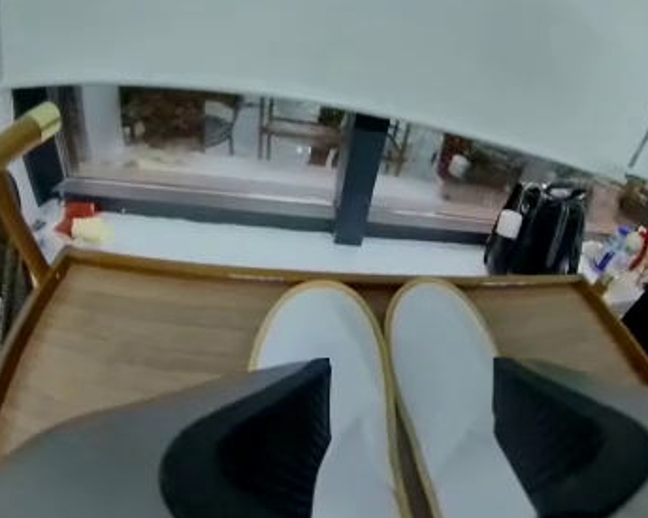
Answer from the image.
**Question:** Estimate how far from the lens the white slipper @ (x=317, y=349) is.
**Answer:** ~18.4 cm

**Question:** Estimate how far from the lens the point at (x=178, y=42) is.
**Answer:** ~43.3 cm

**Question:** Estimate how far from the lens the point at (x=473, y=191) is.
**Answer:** ~95.3 cm

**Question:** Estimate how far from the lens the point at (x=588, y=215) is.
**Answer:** ~99.7 cm

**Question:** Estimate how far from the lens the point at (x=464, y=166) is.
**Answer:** ~90.9 cm

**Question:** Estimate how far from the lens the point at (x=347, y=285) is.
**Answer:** ~28.6 cm

